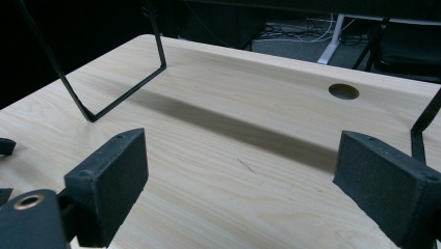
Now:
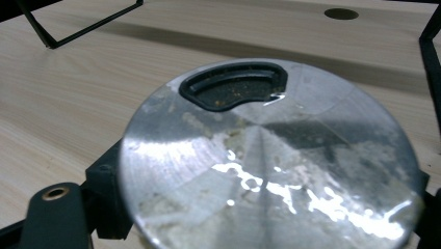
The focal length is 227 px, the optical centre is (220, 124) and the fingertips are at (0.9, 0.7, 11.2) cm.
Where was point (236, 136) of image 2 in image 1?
out of view
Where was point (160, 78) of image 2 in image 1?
[185, 165]
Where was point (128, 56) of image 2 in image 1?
[157, 136]
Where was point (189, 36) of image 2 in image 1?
[209, 114]
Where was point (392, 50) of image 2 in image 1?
[387, 142]
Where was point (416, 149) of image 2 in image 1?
out of view
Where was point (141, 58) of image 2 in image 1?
[168, 139]
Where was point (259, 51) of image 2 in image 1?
[270, 137]
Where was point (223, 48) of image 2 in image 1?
[238, 131]
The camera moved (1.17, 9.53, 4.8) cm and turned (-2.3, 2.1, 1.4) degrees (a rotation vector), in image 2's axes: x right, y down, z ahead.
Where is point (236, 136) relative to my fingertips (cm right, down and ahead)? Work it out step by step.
In image 1: out of view, so can't triangulate
Depth by eye ≈ 6.5 cm
Right of the camera = (x - centre x) · depth / focal length = (236 - 220) · 6.5 / 227 = 0.5 cm
Down from the camera = (y - centre y) · depth / focal length = (136 - 124) · 6.5 / 227 = 0.3 cm
From the fingertips = (right, down, depth) - fingertips = (0.5, 0.3, 6.5) - (0.9, 0.7, 11.2) = (-0.4, -0.4, -4.7) cm
Between the fingers? maybe
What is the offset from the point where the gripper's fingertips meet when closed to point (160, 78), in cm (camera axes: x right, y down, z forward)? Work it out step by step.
In image 1: (185, 165)
Lens distortion: small
Corrected for the turn = (185, 165) rotated by (2.3, -2.1, -1.4) degrees = (178, 157)
Parallax in y = 157 - 78 = 79 px
Pixels from centre = 157 - 124 = 33 px
Depth = (focal length · move down - pixels from centre · move ahead) / parallax = (227 · 9.53 - 33 · 4.8) / 79 = (2163.31 - 158.4) / 79 = 2004.91 / 79 = 25.4 cm
Right of the camera = (x - centre x) · depth / focal length = (160 - 220) · 25.4 / 227 = -6.7 cm
Down from the camera = (y - centre y) · depth / focal length = (78 - 124) · 25.4 / 227 = -5.1 cm
From the fingertips = (right, down, depth) - fingertips = (-6.7, -5.1, 25.4) - (0.9, 0.7, 11.2) = (-7.6, -5.8, 14.2) cm
Between the fingers? no
